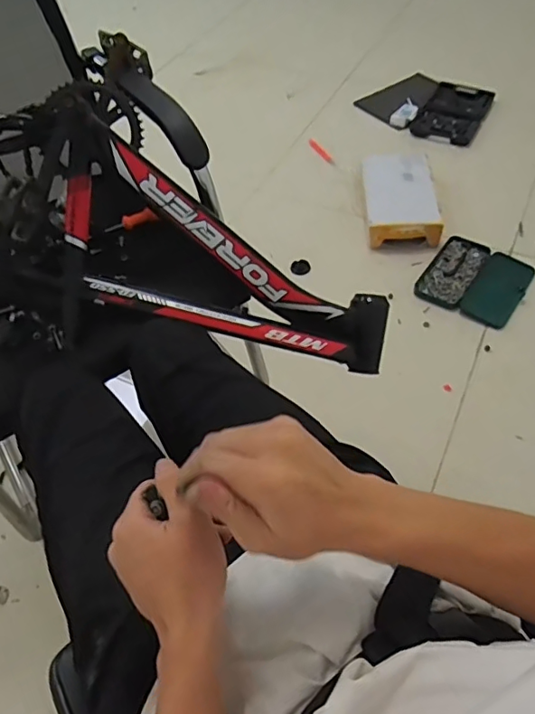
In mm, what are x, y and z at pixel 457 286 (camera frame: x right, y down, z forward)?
(491, -183, 1381)

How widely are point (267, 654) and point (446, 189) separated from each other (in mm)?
1406

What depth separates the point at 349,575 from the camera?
406mm

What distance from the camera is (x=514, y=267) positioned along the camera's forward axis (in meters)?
1.412

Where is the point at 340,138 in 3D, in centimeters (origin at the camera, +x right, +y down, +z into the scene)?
(24.4, -73.3, 179.8)

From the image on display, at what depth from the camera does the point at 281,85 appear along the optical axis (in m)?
2.104

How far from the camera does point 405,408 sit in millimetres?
1197

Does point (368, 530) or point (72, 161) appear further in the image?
point (72, 161)

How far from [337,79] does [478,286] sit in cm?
115.9

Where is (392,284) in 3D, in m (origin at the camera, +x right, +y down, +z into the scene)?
(0.326, -0.189, 1.393)

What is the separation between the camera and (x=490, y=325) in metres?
1.300

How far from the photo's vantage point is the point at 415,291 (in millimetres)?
1372

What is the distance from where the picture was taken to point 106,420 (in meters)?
0.591

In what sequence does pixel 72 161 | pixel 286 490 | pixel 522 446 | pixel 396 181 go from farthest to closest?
pixel 396 181
pixel 522 446
pixel 72 161
pixel 286 490

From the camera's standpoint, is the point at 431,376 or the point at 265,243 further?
the point at 265,243

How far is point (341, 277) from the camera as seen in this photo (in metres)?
1.439

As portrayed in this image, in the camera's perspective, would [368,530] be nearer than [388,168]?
Yes

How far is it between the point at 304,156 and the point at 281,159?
0.077 meters

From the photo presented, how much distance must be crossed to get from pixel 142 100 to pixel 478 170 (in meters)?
1.098

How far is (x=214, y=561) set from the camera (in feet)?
1.194

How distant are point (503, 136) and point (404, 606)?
5.852ft

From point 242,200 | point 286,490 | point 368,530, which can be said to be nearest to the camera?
point 286,490

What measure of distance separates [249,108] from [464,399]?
1.430m
